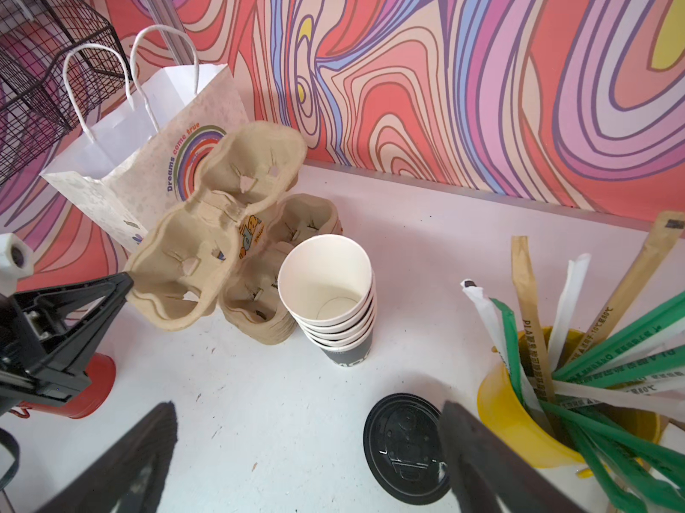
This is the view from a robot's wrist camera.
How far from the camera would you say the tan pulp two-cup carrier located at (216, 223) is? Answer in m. Around 0.247 m.
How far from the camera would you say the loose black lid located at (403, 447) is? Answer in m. Around 0.319 m.
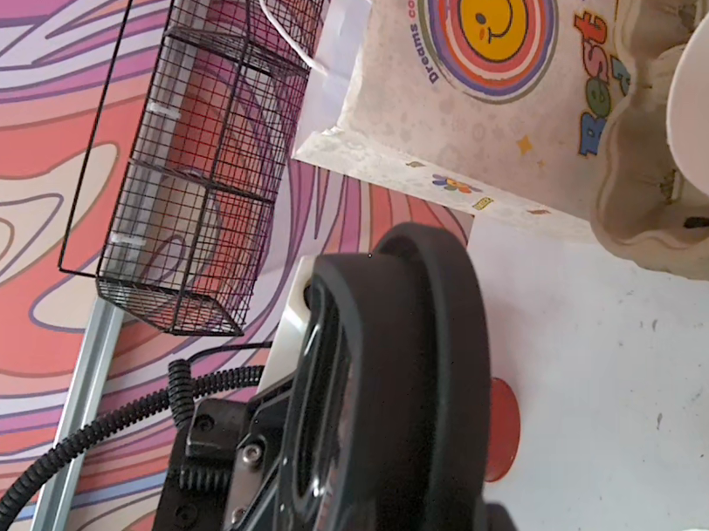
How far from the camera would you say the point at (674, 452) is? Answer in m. Around 0.399 m.
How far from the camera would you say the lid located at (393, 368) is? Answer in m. Around 0.091 m.
